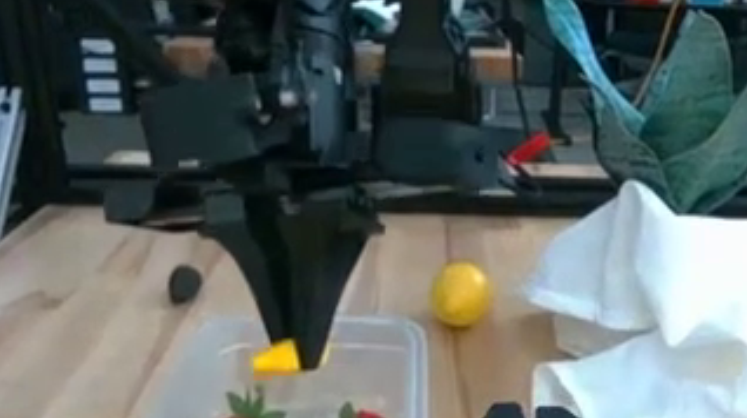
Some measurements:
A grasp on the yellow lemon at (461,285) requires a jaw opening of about 1.6 inches.
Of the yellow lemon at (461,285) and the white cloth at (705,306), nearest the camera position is the white cloth.
